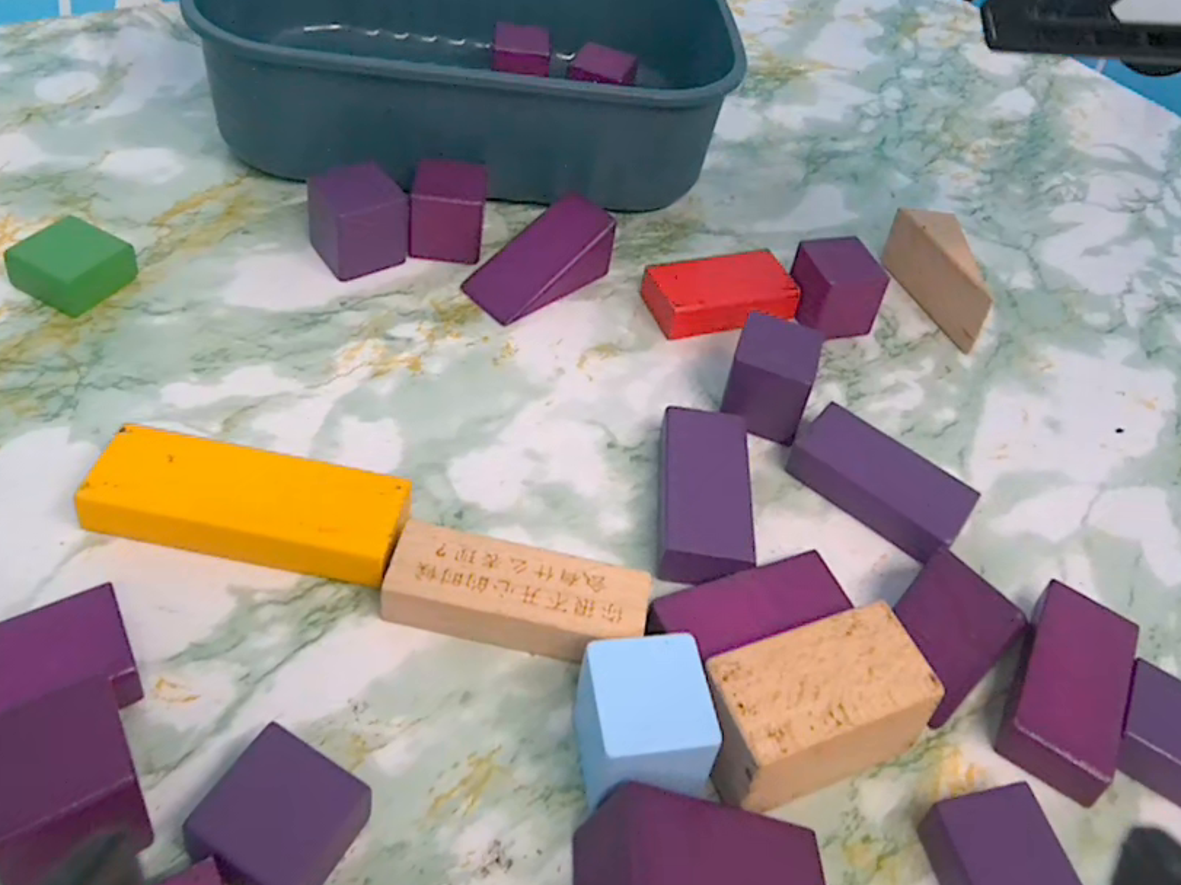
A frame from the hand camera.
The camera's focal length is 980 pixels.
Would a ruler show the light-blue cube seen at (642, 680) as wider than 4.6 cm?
No.
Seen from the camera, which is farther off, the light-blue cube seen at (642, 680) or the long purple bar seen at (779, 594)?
The long purple bar.
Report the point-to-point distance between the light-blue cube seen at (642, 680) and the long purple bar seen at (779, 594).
6.4 cm.
